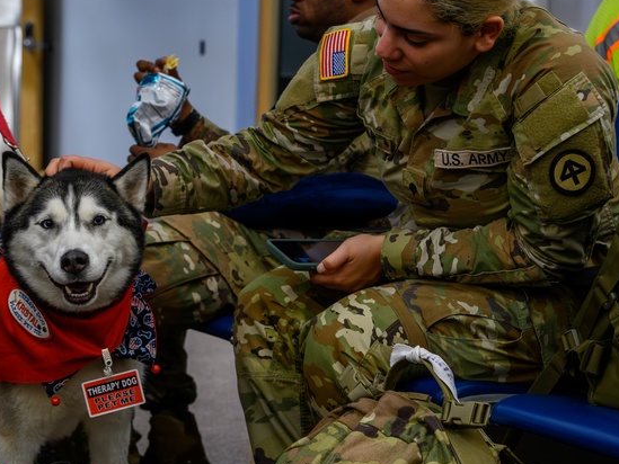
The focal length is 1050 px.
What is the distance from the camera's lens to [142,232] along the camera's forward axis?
82.8 inches

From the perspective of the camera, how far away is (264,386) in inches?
82.2

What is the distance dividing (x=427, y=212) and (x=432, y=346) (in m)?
0.32

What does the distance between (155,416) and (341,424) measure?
110cm

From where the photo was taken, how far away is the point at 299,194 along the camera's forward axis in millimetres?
2526

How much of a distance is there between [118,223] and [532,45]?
839 mm

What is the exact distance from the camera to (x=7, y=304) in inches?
77.9

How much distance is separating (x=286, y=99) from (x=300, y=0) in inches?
24.5

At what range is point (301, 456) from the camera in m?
1.60

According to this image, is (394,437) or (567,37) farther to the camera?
(567,37)

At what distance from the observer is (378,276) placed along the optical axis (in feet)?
6.66

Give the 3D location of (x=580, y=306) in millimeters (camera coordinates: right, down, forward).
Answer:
(493, 137, 1934)

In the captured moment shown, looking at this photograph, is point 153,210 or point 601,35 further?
point 601,35

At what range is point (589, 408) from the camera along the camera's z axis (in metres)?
1.70

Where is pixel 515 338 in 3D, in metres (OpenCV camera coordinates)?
(0.36, 0.19, 1.85)

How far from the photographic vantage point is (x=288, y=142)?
2269 mm

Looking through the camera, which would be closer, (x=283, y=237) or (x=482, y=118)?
(x=482, y=118)

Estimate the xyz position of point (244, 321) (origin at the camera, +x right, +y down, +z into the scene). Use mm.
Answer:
(-134, 184, 2145)

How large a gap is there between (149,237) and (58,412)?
538 mm

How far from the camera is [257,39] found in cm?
612

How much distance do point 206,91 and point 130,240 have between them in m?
4.56

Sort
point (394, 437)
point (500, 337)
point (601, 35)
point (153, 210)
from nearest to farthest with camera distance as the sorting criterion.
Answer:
point (394, 437) < point (500, 337) < point (153, 210) < point (601, 35)

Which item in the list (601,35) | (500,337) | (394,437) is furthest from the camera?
(601,35)
